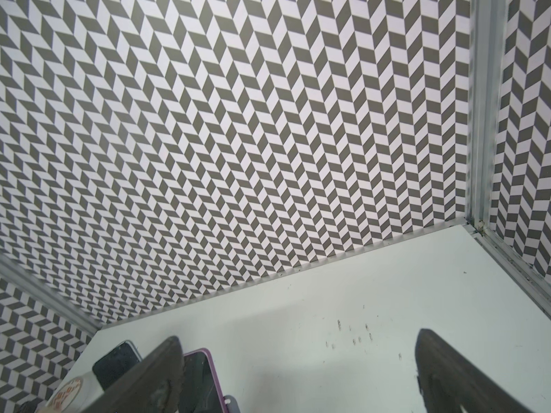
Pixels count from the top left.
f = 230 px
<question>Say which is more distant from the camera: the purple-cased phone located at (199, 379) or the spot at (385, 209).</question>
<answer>the spot at (385, 209)</answer>
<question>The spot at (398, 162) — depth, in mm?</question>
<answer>~466 millimeters</answer>
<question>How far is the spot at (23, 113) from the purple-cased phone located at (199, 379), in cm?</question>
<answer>~53.3 centimeters</answer>
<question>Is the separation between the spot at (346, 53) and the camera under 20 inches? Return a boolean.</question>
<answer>true</answer>
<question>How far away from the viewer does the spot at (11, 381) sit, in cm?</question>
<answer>~63.3 centimeters</answer>
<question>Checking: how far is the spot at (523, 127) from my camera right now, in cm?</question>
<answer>~33.7 centimeters</answer>
